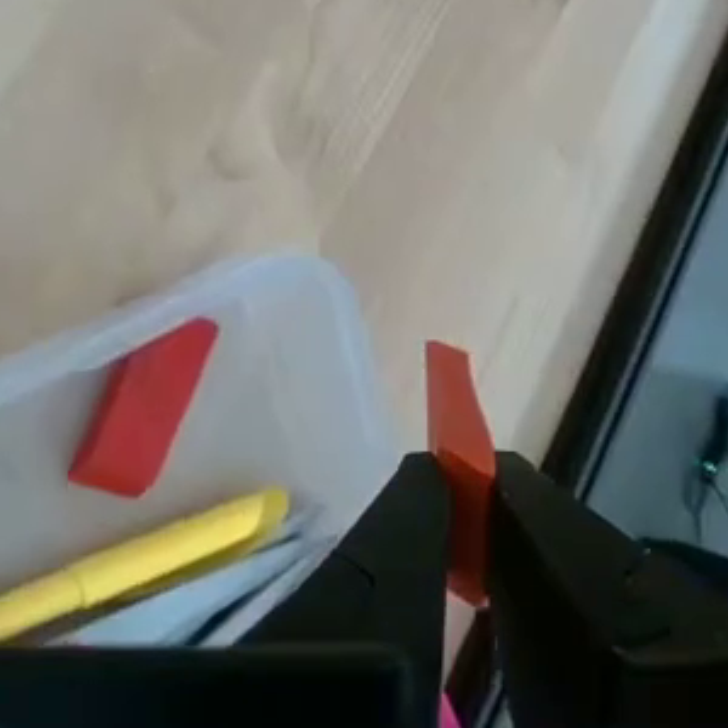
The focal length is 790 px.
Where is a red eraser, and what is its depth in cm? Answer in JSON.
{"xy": [154, 379], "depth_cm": 19.7}
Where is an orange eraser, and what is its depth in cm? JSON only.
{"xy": [462, 450], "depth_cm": 10.1}
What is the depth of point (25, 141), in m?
0.17
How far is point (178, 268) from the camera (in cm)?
20.6
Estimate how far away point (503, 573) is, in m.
0.09
